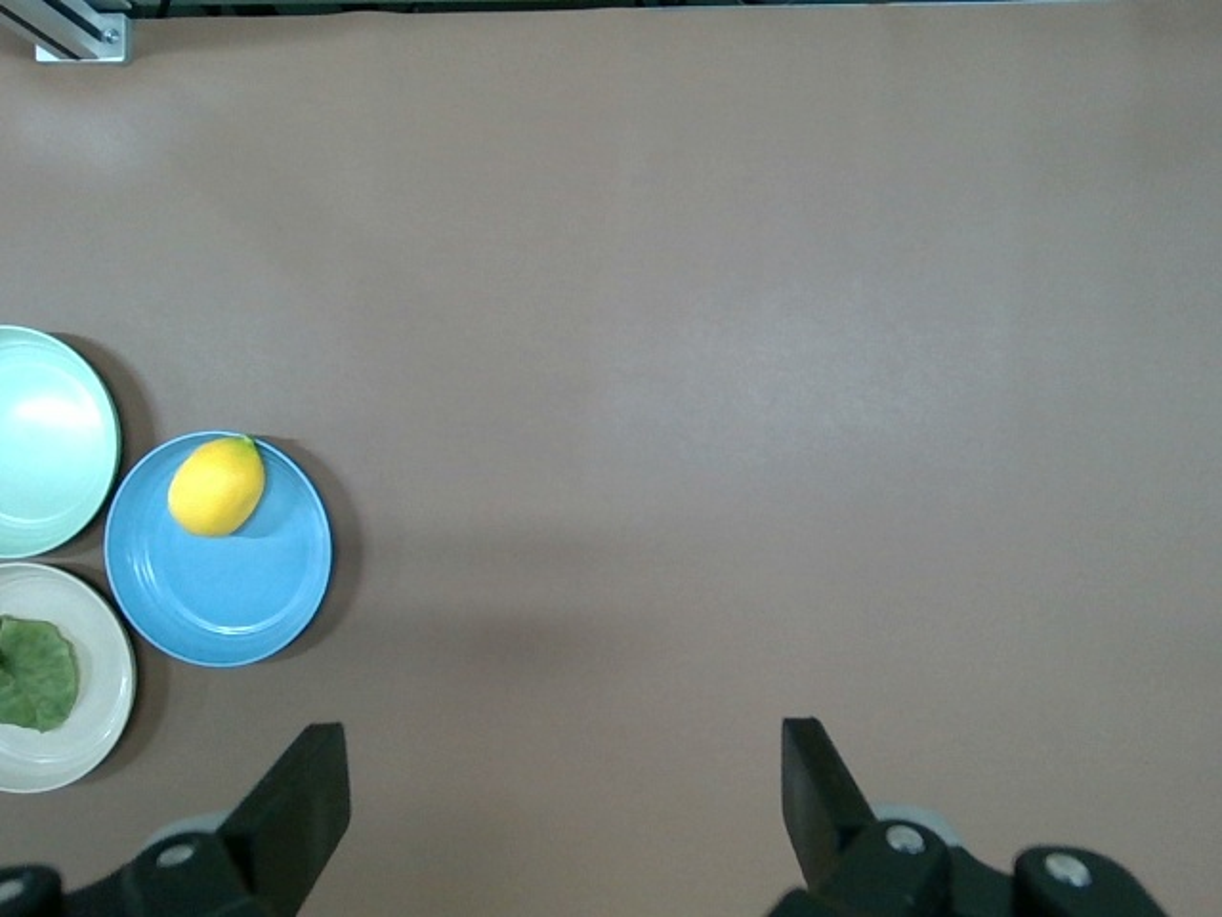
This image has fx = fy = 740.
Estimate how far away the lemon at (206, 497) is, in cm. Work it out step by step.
Real span ~ 8.2 cm
Opposite edges: (180, 524), (256, 449)
Apparent span = sqrt((256 - 180)**2 + (524 - 449)**2) = 107 px
Depth = focal length * real span / apparent span = 740 * 8.2 / 107 = 56.7 cm
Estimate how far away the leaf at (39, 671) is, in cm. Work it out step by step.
Real span ~ 9.6 cm
Opposite edges: (39, 621), (39, 730)
Apparent span = 730 - 621 = 109 px
Depth = focal length * real span / apparent span = 740 * 9.6 / 109 = 65.2 cm
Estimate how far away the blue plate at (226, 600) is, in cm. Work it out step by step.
Real span ~ 19.4 cm
Opposite edges: (105, 549), (331, 549)
Apparent span = 331 - 105 = 226 px
Depth = focal length * real span / apparent span = 740 * 19.4 / 226 = 63.5 cm
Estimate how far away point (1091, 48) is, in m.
0.585
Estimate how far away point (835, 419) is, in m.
0.609
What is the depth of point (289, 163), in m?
0.638
